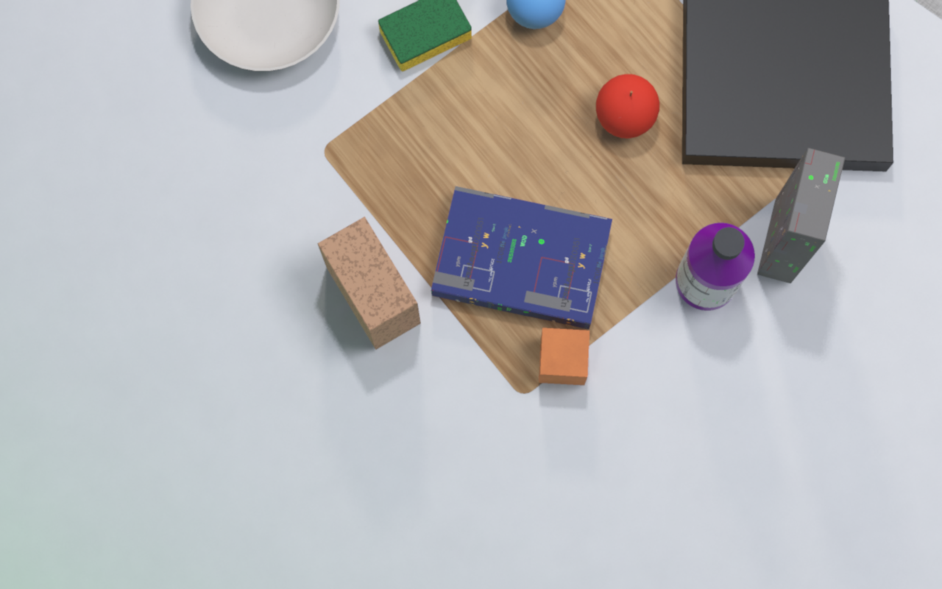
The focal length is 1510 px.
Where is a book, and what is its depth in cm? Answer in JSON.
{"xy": [522, 257], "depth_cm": 162.5}
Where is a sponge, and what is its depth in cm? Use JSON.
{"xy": [424, 31], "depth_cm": 168.4}
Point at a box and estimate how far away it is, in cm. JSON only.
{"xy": [801, 216], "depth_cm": 148.5}
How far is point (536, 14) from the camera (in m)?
1.66
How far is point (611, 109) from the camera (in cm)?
163.2
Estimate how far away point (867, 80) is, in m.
1.67
